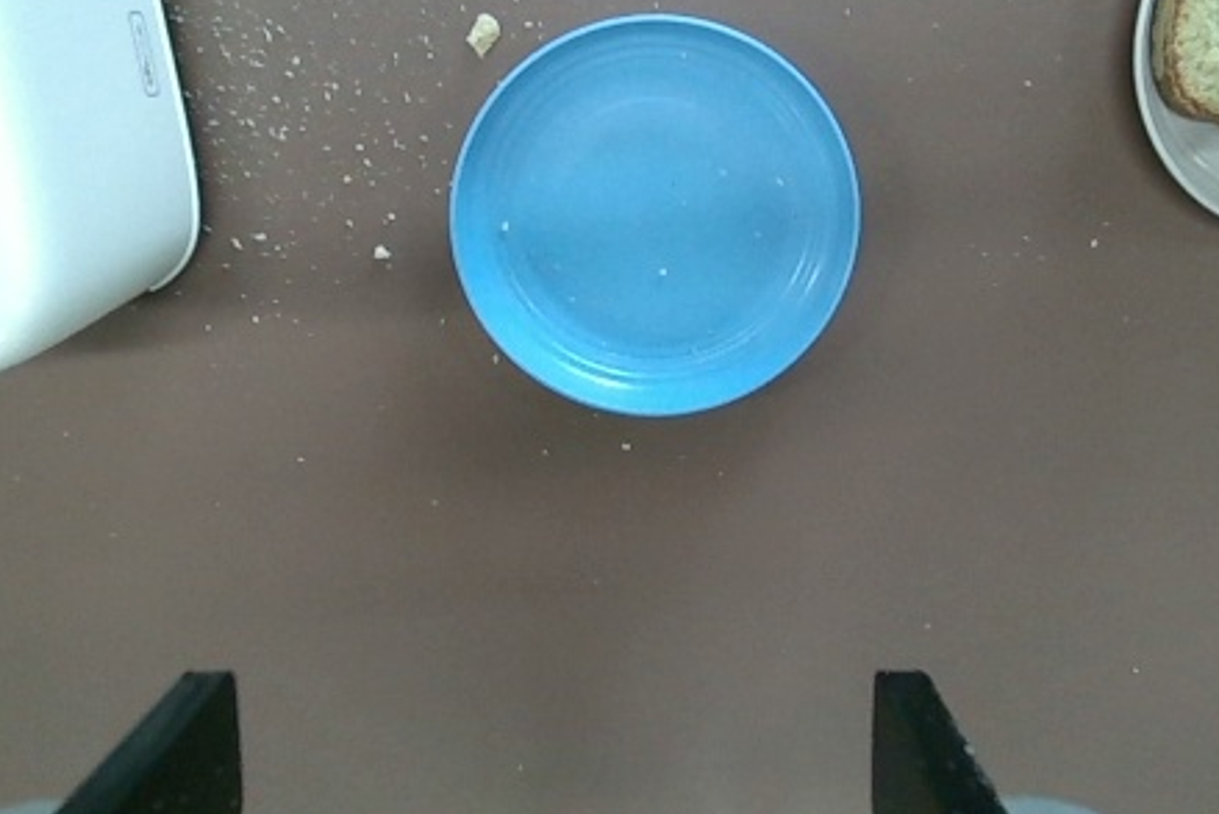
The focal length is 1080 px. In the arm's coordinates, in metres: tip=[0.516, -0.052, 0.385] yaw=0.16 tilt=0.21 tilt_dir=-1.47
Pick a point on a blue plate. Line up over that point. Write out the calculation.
Blue plate: at (653, 184)
Where the gripper would land: (615, 179)
Error right in the picture ~ 0.019 m
Error up in the picture ~ -0.002 m
Picture right, in the arm's axes = (cos(yaw), sin(yaw)) = (cos(0.16), sin(0.16)) = (0.987, 0.159)
Picture up, in the arm's axes = (-sin(yaw), cos(yaw)) = (-0.159, 0.987)
Move = error right * picture right + error up * picture up = 0.019 * (0.987, 0.159) + (-0.002) * (-0.159, 0.987) = (0.019, 0.001) m
New position = tip + move = (0.516, -0.052) + (0.019, 0.001) = (0.535, -0.051) m
Length of the move = sqrt(0.019**2 + 0.001**2) = 0.019 m
Lined up already (within 0.02 m)? 0.019 < 0.02, so yes
